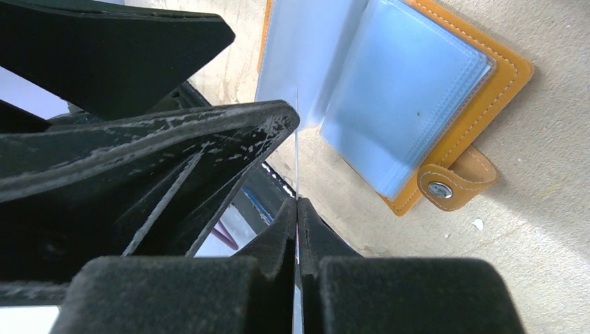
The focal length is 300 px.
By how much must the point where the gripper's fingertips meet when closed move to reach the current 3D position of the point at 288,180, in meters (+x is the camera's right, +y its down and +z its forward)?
(-0.010, -0.007, 0.133)

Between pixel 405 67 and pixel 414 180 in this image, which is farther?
pixel 414 180

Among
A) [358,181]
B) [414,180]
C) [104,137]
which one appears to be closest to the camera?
[104,137]

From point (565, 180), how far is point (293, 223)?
0.355 feet

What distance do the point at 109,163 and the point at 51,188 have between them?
0.56 inches

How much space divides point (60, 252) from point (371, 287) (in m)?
0.093

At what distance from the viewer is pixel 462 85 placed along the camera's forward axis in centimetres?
12.0

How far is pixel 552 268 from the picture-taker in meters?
0.133

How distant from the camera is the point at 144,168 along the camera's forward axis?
8.9 cm

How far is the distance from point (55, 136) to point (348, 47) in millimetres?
137

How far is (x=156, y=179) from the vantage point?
9.4cm

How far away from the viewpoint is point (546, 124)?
0.379 feet

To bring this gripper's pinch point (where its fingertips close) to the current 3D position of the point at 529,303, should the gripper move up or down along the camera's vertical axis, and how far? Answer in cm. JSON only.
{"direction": "down", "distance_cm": 4.9}

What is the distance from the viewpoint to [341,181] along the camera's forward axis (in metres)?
0.224

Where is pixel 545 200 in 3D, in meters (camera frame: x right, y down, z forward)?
(0.102, 0.012, 0.125)

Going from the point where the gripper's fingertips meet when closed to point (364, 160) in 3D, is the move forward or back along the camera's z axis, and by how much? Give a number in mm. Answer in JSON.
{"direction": "forward", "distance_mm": 27}

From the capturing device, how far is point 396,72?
140 mm

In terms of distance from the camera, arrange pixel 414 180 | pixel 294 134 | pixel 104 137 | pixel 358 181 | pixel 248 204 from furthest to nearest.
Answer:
pixel 248 204 > pixel 294 134 > pixel 358 181 > pixel 414 180 > pixel 104 137

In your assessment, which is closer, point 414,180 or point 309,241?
point 309,241

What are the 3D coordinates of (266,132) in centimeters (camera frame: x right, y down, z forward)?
(-1.2, -1.4, 10.7)

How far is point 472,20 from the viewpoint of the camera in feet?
0.401

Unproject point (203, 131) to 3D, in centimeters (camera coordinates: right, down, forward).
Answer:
(-2.9, -1.2, 9.1)

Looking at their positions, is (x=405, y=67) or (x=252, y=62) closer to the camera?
(x=405, y=67)

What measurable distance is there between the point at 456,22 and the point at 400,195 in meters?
0.088

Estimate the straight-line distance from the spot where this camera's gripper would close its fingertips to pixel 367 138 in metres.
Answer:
0.055

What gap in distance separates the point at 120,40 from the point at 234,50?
163 millimetres

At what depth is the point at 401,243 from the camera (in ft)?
0.652
